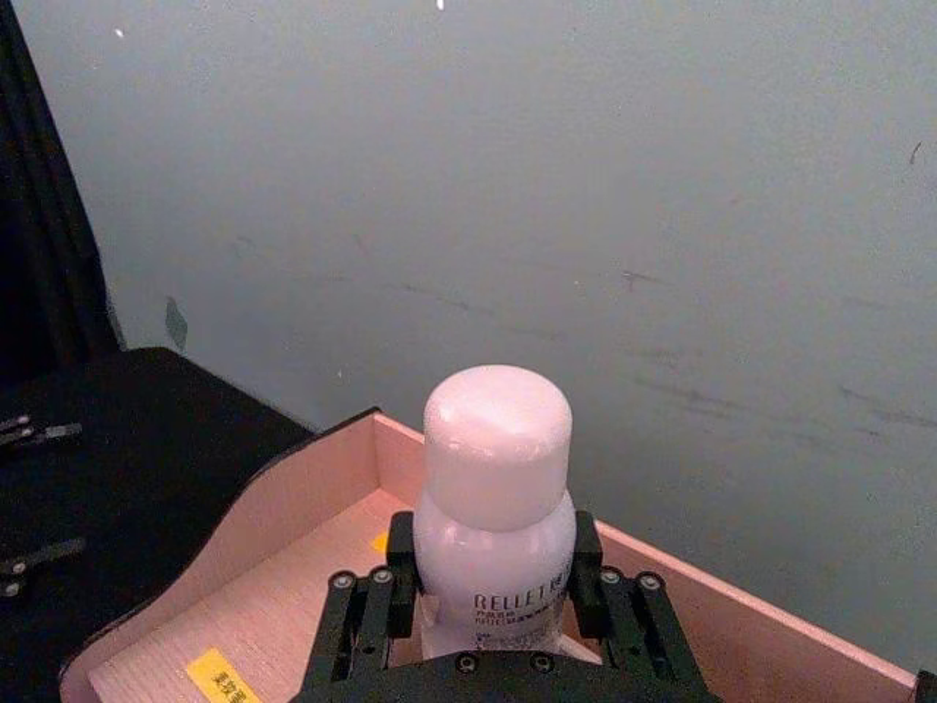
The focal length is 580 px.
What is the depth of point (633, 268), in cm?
30.6
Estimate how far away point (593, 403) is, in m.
0.353
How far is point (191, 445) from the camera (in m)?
0.565
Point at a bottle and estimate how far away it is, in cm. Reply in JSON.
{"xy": [492, 516], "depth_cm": 12.6}
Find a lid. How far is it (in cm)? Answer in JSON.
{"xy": [495, 421], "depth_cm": 12.2}
